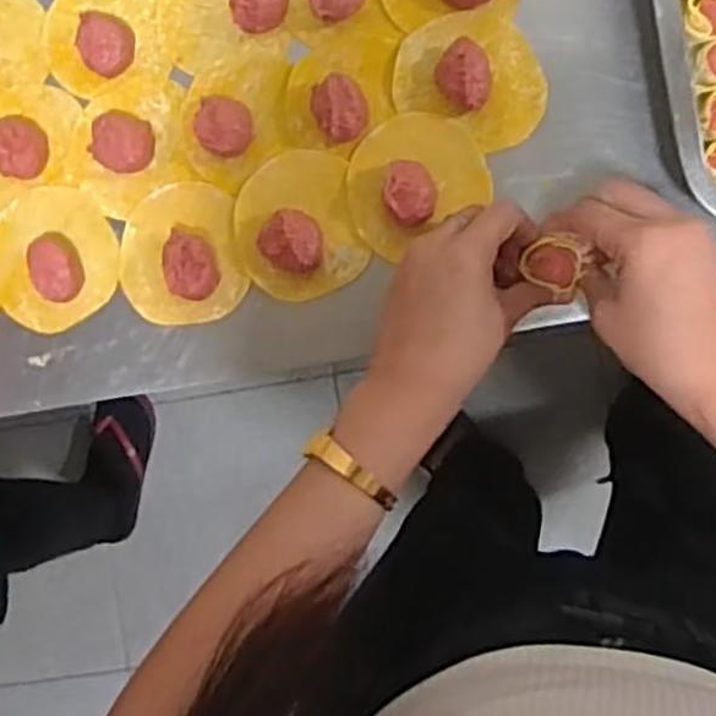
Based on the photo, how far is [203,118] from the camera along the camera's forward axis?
1.592ft

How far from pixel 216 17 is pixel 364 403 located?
0.25 meters

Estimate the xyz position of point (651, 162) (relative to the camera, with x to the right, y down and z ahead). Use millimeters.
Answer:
(165, -111, 472)

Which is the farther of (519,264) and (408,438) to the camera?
(519,264)

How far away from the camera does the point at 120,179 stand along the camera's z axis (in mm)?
514

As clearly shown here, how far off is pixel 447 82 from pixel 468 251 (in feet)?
0.35

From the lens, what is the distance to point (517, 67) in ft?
1.57

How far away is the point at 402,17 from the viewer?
48.4cm

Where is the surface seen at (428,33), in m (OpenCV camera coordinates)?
(0.041, -0.189, 0.482)

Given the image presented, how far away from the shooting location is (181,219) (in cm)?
50.8

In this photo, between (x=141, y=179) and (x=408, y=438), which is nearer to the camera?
(x=408, y=438)

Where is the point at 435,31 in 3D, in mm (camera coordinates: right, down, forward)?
(45, -190, 482)

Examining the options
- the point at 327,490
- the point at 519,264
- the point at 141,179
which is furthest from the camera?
the point at 141,179

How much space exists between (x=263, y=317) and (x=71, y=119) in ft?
0.55

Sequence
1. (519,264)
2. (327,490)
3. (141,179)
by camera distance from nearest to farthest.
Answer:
(327,490), (519,264), (141,179)

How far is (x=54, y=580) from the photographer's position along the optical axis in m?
1.51

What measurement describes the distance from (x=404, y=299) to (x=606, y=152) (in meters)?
0.15

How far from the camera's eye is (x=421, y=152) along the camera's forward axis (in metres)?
0.49

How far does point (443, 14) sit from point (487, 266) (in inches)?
6.36

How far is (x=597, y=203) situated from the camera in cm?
41.7

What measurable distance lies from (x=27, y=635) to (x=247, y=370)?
117.2 centimetres

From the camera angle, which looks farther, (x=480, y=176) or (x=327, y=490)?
(x=480, y=176)

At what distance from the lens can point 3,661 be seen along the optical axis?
1466 millimetres
